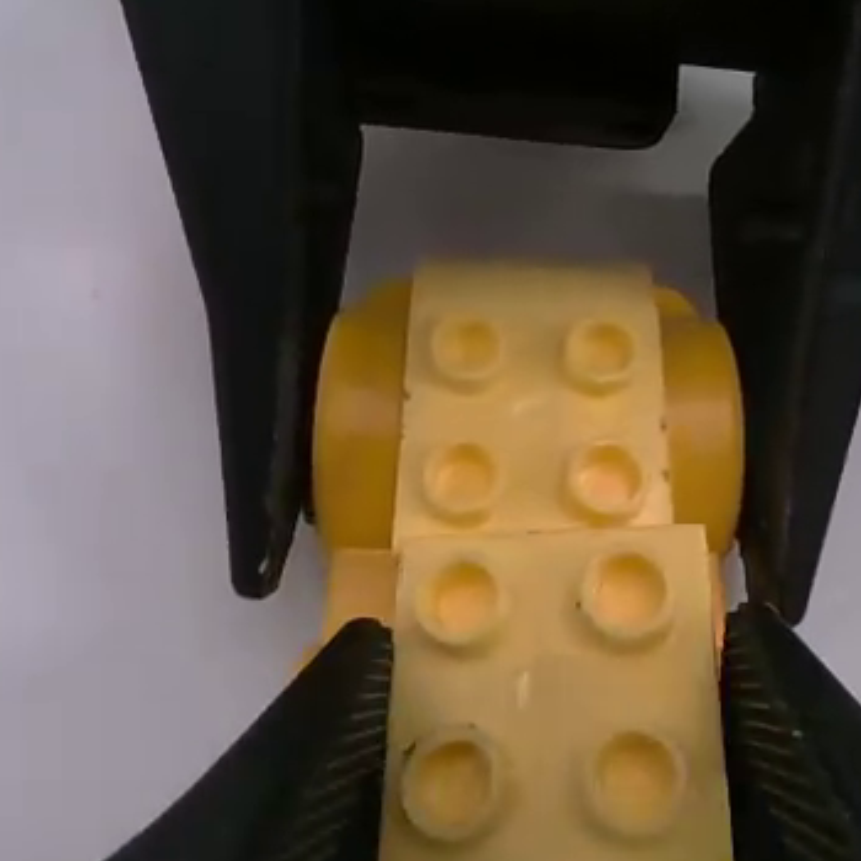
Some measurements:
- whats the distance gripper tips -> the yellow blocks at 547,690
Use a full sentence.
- Measured from the fingertips, the yellow blocks at 547,690 is 0.4 centimetres away.
